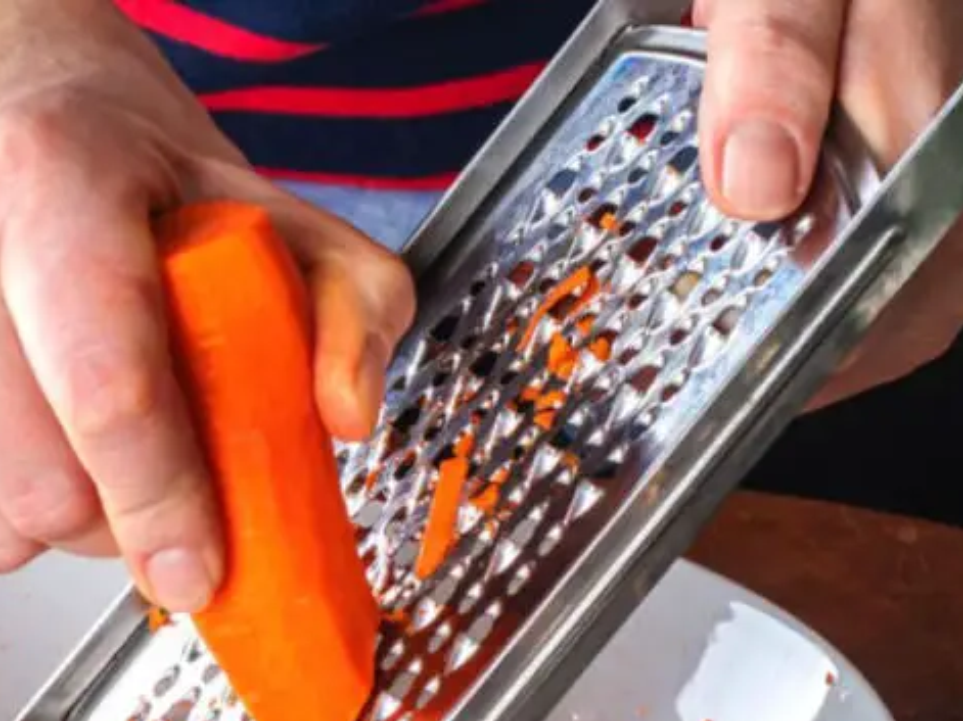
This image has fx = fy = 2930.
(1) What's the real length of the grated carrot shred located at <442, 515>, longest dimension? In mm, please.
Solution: I'd put the grated carrot shred located at <442, 515> at 28 millimeters.
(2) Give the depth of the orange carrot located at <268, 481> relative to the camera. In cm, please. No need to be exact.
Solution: I'd say 59 centimeters.
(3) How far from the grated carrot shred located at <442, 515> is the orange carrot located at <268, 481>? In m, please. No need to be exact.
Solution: They're about 0.07 meters apart.
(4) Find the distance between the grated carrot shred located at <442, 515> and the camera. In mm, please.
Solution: Close to 657 millimeters.
